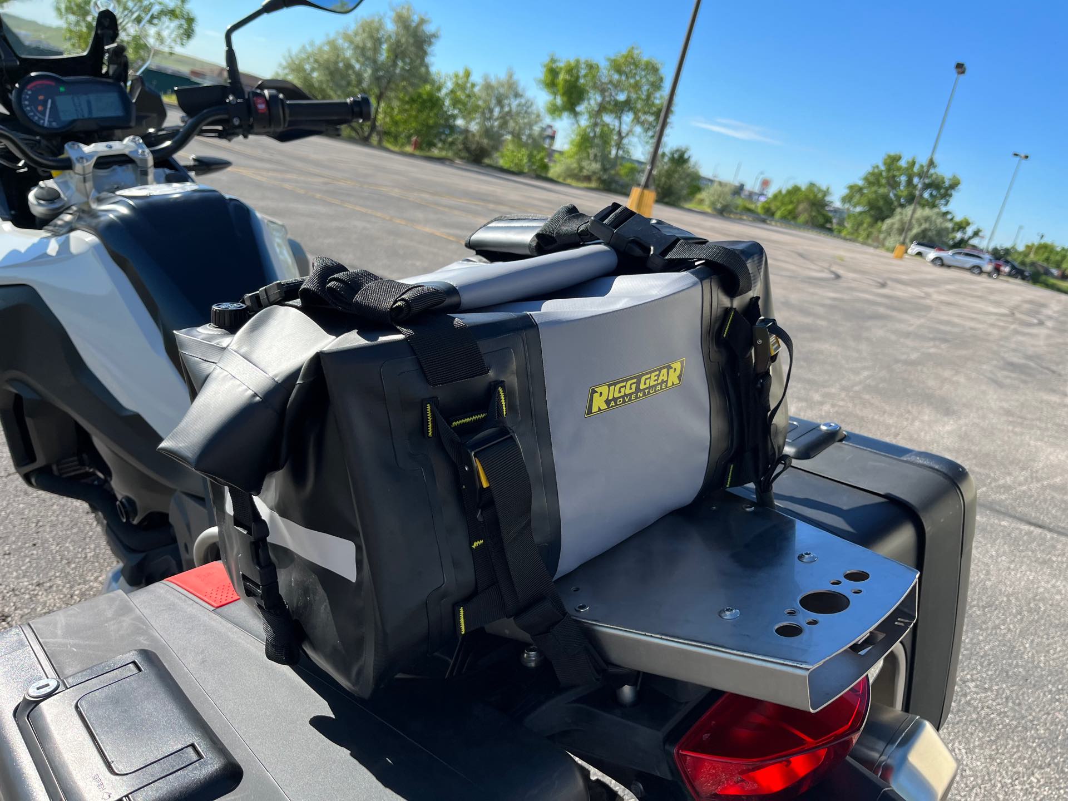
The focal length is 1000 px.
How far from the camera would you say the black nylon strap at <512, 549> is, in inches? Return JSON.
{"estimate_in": 26}

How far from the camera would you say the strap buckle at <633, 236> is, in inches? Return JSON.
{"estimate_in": 34}

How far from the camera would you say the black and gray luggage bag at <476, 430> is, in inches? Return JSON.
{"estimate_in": 26}

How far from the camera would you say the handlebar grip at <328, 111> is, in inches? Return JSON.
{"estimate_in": 55}

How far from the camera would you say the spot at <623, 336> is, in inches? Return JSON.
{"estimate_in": 29}

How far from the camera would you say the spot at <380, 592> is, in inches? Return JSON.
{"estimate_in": 25}

